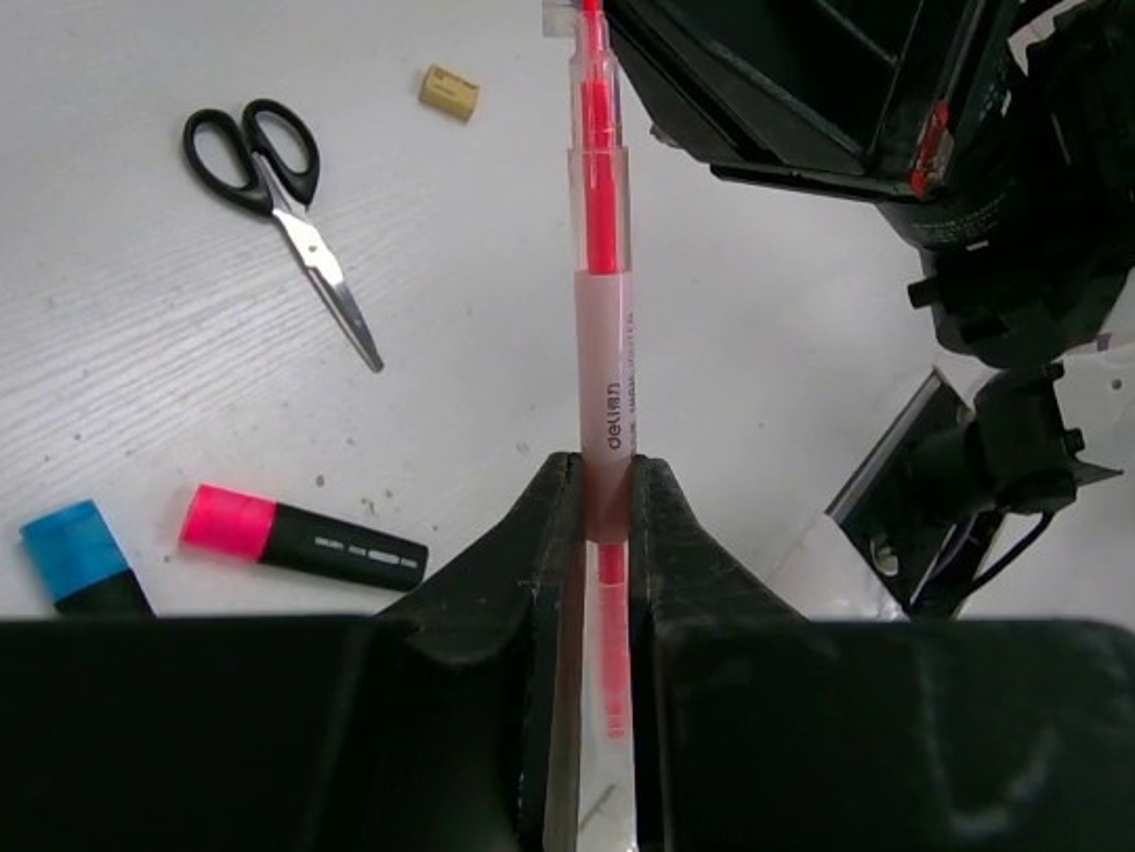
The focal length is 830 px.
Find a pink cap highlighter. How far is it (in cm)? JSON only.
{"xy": [228, 522], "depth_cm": 34.2}
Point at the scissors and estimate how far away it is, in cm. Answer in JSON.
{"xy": [274, 192], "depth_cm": 42.0}
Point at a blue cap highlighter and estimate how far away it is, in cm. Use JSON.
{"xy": [87, 575], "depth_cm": 31.1}
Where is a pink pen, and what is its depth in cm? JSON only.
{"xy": [602, 217], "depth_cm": 13.2}
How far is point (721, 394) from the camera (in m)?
0.55
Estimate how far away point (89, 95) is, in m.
0.39
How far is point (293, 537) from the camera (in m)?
0.35
